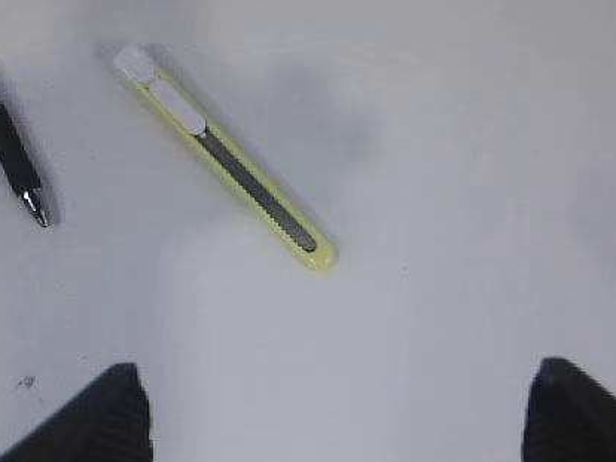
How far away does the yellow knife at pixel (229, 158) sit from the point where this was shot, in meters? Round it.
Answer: 0.32m
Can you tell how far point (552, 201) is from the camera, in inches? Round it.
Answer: 13in
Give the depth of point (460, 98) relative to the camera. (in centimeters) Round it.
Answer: 34cm
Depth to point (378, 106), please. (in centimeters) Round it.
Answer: 34cm
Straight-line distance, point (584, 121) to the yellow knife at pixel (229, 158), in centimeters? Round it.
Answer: 17cm
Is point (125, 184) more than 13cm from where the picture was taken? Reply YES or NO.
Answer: YES
